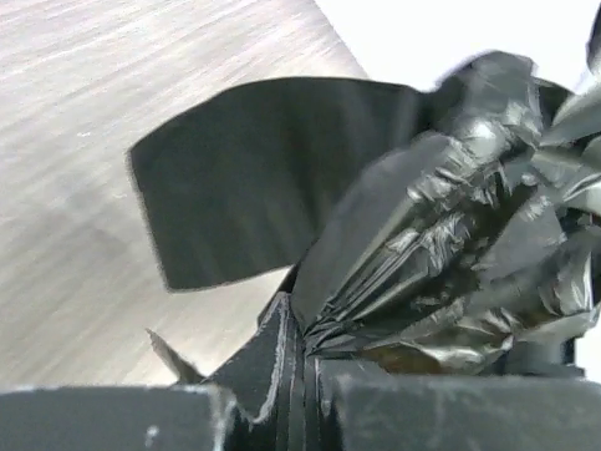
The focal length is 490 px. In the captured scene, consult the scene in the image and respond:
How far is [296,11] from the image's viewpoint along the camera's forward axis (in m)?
0.647

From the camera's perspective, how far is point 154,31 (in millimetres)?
488

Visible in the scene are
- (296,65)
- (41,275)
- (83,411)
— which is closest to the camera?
(83,411)

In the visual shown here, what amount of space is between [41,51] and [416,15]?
0.482 meters

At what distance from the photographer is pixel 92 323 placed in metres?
0.356

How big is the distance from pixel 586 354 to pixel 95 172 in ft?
1.629

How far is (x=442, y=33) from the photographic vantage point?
26.51 inches

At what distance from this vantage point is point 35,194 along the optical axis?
1.192 ft

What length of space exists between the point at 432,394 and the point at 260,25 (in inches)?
24.21

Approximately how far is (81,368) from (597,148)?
0.346 meters

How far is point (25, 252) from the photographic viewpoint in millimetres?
345

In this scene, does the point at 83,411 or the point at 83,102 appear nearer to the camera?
the point at 83,411

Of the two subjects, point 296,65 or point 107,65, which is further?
point 296,65

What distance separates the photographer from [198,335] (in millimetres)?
404

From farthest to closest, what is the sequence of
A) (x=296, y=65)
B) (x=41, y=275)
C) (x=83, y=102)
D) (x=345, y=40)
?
(x=345, y=40), (x=296, y=65), (x=83, y=102), (x=41, y=275)

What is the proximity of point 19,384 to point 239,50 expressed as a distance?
0.399 meters

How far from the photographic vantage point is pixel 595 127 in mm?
232

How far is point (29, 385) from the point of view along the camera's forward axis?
0.317m

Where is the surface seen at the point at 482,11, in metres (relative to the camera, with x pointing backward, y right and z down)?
(-0.636, 0.236, -0.277)

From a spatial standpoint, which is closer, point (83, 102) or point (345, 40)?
point (83, 102)

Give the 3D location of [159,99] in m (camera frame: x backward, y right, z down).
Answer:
(-0.463, -0.131, -0.118)

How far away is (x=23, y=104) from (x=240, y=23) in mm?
277

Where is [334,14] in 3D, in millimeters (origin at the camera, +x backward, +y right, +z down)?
(-697, 48, -297)
